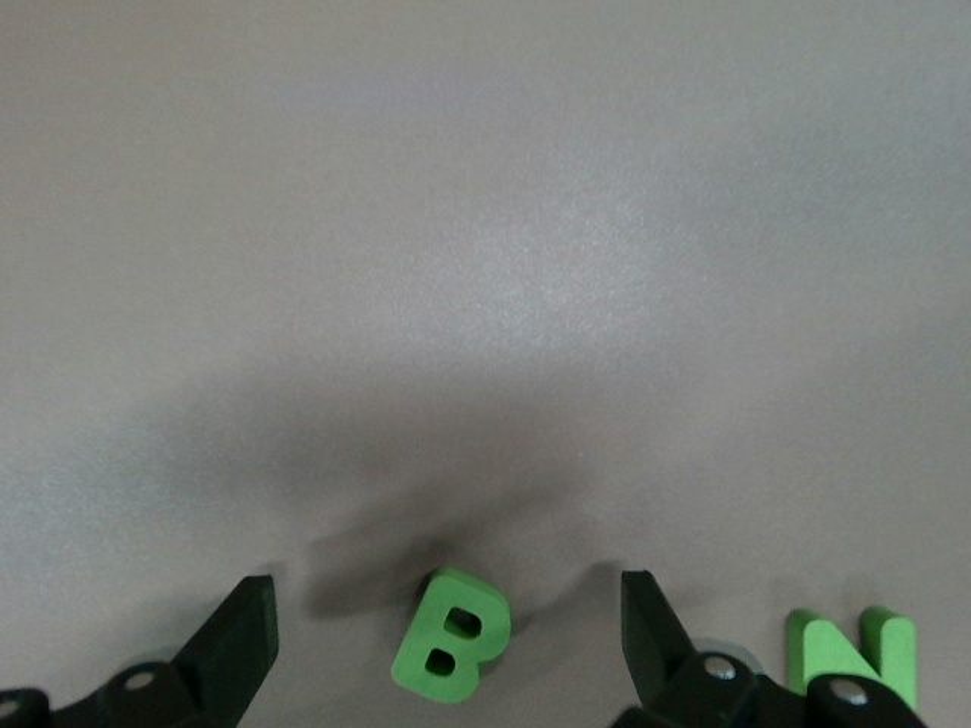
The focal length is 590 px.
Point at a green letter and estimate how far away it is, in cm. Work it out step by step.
Location: (460, 630)
Edges: (428, 699), (482, 581)
Apparent span = sqrt((482 - 428)^2 + (699 - 581)^2) = 130 px
Actual span: about 3.4 cm
Distance from the camera = focal length * actual span / apparent span = 590 * 3.4 / 130 = 15.4 cm
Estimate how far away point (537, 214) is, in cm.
15.3
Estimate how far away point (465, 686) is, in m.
0.151
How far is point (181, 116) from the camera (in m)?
0.150
